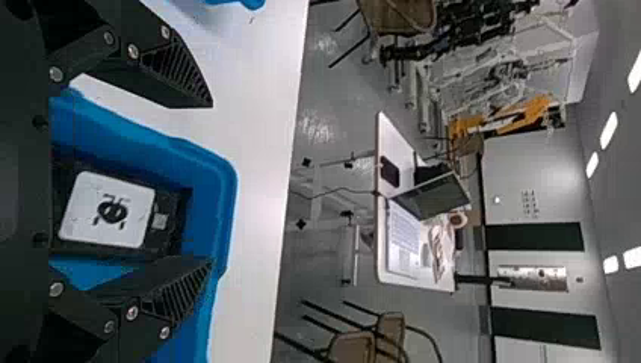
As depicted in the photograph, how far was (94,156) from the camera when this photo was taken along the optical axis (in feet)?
0.981

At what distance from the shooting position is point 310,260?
1.922m

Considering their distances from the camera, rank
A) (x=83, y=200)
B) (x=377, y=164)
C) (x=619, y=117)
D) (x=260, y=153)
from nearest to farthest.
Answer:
(x=83, y=200) → (x=260, y=153) → (x=377, y=164) → (x=619, y=117)

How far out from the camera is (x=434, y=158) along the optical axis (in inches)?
183.99

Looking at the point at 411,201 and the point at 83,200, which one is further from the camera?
the point at 411,201

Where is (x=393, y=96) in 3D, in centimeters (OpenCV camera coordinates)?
(75.2, -92.0, 358.6)

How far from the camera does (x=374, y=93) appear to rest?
309.7cm

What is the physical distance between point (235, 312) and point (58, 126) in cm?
30.1

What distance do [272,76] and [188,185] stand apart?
0.274m

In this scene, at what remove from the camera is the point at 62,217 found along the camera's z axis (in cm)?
25.5

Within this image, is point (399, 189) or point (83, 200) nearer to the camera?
point (83, 200)

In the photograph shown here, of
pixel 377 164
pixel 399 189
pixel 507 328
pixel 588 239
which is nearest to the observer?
pixel 377 164

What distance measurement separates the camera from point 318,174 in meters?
1.351

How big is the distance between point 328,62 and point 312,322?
176.4cm

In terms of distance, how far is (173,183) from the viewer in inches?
14.18

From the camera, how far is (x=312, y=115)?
7.036ft

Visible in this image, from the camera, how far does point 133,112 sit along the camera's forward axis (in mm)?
346

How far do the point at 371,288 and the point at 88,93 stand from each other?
252.6cm

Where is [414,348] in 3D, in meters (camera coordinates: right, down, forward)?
(0.949, 1.779, 3.440)

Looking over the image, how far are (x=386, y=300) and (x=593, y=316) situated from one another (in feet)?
21.380

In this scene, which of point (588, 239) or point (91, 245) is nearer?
point (91, 245)

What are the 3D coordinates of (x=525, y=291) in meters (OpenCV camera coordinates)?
(4.507, 2.500, 7.321)

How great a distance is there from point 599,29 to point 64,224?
7.085 m
